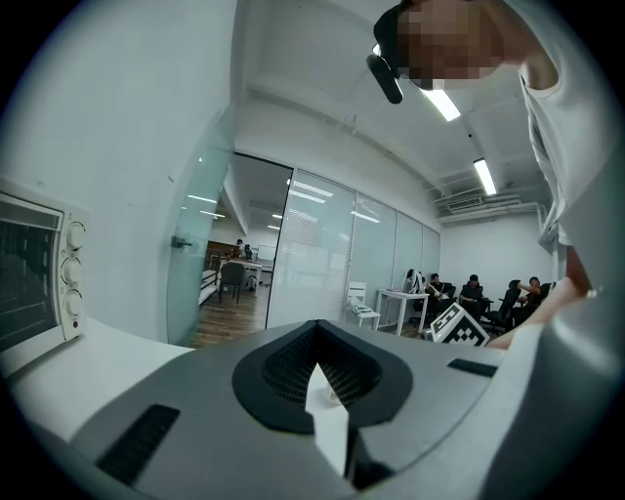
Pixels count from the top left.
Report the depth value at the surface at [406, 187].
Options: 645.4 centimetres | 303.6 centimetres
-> 303.6 centimetres
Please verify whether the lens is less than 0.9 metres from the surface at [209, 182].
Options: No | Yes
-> No
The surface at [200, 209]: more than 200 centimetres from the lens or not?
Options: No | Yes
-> No
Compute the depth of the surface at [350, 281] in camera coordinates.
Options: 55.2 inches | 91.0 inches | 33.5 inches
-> 91.0 inches
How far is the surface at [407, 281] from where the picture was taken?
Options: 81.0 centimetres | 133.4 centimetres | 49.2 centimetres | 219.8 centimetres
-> 219.8 centimetres
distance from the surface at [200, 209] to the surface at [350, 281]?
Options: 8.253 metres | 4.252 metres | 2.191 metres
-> 2.191 metres
